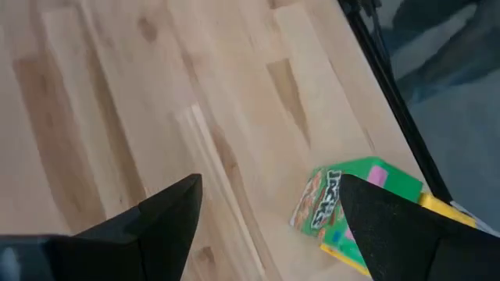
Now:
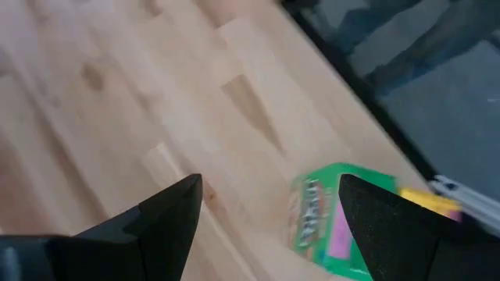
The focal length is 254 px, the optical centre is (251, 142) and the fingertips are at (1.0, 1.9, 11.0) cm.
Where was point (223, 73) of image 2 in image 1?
[271, 53]
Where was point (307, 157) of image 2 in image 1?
[331, 150]
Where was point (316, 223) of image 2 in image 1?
[333, 208]
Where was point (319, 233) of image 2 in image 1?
[335, 217]
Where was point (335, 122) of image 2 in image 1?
[364, 124]
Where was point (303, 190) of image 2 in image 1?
[322, 179]
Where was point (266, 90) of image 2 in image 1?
[307, 79]
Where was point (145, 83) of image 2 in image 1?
[195, 43]
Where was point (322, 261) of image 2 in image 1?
[336, 241]
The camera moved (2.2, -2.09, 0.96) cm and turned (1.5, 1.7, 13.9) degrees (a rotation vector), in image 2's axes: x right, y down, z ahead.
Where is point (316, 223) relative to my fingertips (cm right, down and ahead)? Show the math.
Same point in image 1: (333, 208)
Lens distortion: small
With the camera's turn undone = (333, 208) rotated by (-1.5, -1.7, -13.9) degrees = (339, 194)
Parallax in y = 194 - 223 = -29 px
Pixels from centre = 194 - 142 = 52 px
Depth = (focal length × move down - pixels from centre × move ahead) / parallax = (254 × (-2.09) - 52 × 0.96) / (-29) = (-530.86 - 49.92) / (-29) = -580.78 / (-29) = 20.0 cm
Right of the camera = (x - centre x) × depth / focal length = (316 - 251) × 20.0 / 254 = 5.1 cm
Down from the camera = (y - centre y) × depth / focal length = (223 - 142) × 20.0 / 254 = 6.4 cm
Offset = (right, down, depth) - fingertips = (5.1, 6.4, 20.0) - (1.0, 1.9, 11.0) = (4.1, 4.5, 9.0) cm
Between the fingers? no
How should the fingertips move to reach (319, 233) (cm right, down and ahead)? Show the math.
Same point in image 1: (335, 217)
Lens distortion: small
With the camera's turn undone = (335, 217) rotated by (-1.5, -1.7, -13.9) degrees = (344, 202)
Parallax in y = 202 - 233 = -31 px
Pixels from centre = 202 - 142 = 60 px
Depth = (focal length × move down - pixels from centre × move ahead) / parallax = (254 × (-2.09) - 60 × 0.96) / (-31) = (-530.86 - 57.6) / (-31) = -588.46 / (-31) = 19.0 cm
Right of the camera = (x - centre x) × depth / focal length = (319 - 251) × 19.0 / 254 = 5.1 cm
Down from the camera = (y - centre y) × depth / focal length = (233 - 142) × 19.0 / 254 = 6.8 cm
Offset = (right, down, depth) - fingertips = (5.1, 6.8, 19.0) - (1.0, 1.9, 11.0) = (4.1, 4.9, 8.0) cm
Between the fingers? no
